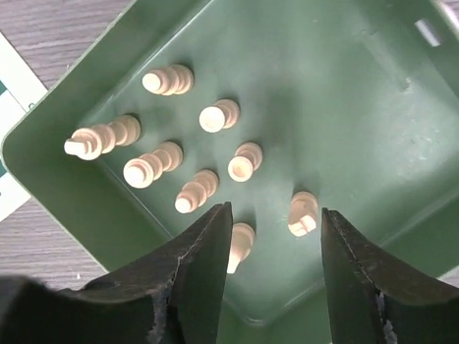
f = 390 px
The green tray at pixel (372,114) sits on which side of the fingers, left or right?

Right

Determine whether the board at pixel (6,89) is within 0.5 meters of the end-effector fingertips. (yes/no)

Yes

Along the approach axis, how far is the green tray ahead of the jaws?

0.081 meters

